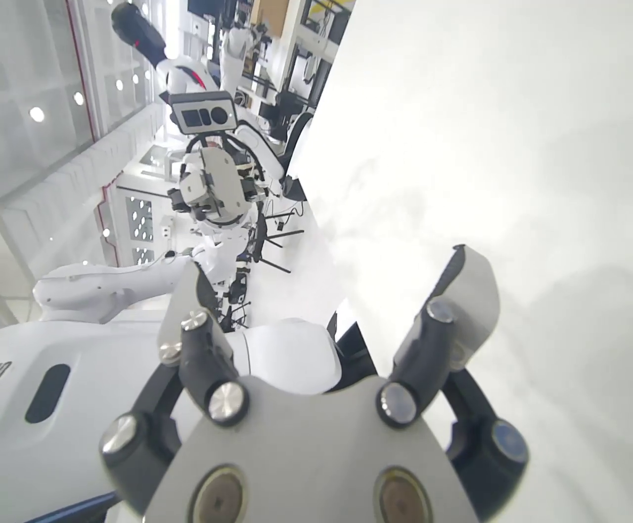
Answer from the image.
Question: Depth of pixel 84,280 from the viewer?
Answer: Its depth is about 45.2 cm.

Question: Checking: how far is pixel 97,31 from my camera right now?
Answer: Roughly 339.3 cm.

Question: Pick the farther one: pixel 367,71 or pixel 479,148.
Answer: Pixel 367,71 is further.

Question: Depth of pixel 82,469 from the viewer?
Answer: It's 26.1 cm away.

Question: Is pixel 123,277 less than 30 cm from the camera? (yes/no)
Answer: no

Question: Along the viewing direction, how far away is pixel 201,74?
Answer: 131.9 cm or so.

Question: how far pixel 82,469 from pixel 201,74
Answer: roughly 173.9 cm

